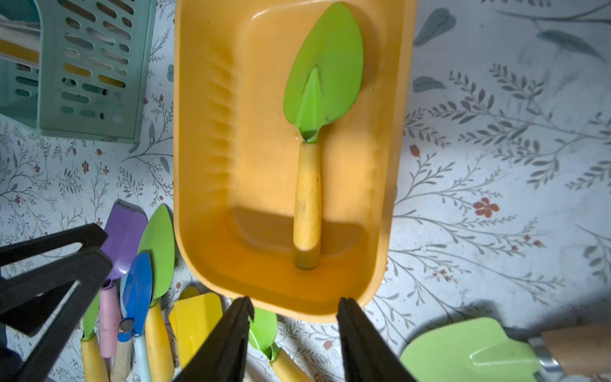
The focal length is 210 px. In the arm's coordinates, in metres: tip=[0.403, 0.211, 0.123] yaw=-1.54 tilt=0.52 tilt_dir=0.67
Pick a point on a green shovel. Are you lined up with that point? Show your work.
Green shovel: at (307, 185)
Where the gripper would land: (335, 240)
Offset right in the picture ≈ -0.021 m
Offset up in the picture ≈ 0.049 m
Picture right, in the arm's axes = (cos(yaw), sin(yaw)) = (cos(-1.54), sin(-1.54)) = (0.031, -1.000)
Picture up, in the arm's axes = (-sin(yaw), cos(yaw)) = (1.000, 0.031)
Move = offset right * picture right + offset up * picture up = -0.021 * (0.031, -1.000) + 0.049 * (1.000, 0.031) = (0.048, 0.023) m
Target = tip + move = (0.403, 0.211) + (0.048, 0.023) = (0.451, 0.234) m
Length of the move = sqrt(0.048^2 + 0.023^2) = 0.053 m
Lined up (within 0.02 m)? 0.053 >= 0.02, so no
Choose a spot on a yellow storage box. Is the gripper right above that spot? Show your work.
Yellow storage box: at (205, 165)
Where the gripper would land: (335, 240)
Offset right in the picture ≈ -0.114 m
Offset up in the picture ≈ 0.065 m
Picture right, in the arm's axes = (cos(yaw), sin(yaw)) = (cos(-1.54), sin(-1.54)) = (0.031, -1.000)
Picture up, in the arm's axes = (-sin(yaw), cos(yaw)) = (1.000, 0.031)
Move = offset right * picture right + offset up * picture up = -0.114 * (0.031, -1.000) + 0.065 * (1.000, 0.031) = (0.061, 0.116) m
Target = tip + move = (0.403, 0.211) + (0.061, 0.116) = (0.464, 0.327) m
Length of the move = sqrt(0.061^2 + 0.116^2) = 0.131 m
Lined up (within 0.02 m)? 0.131 >= 0.02, so no
